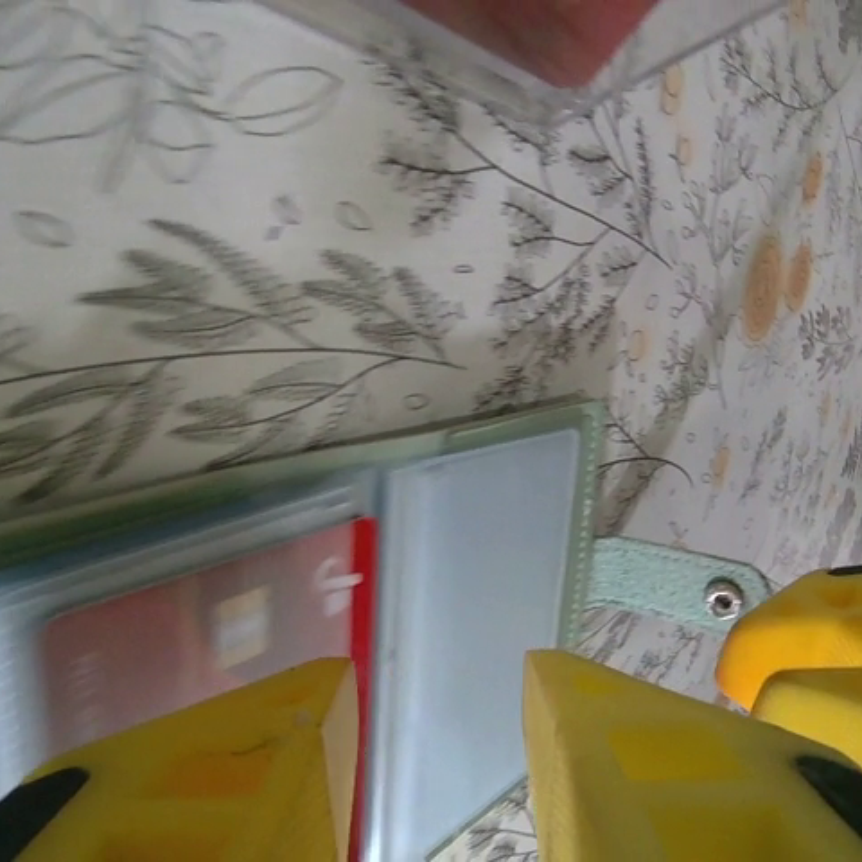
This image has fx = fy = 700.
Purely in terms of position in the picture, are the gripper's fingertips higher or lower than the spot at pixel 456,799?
Higher
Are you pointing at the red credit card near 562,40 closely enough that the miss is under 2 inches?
No
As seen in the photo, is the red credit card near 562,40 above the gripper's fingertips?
Yes
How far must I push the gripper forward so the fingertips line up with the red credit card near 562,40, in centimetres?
6.8 centimetres
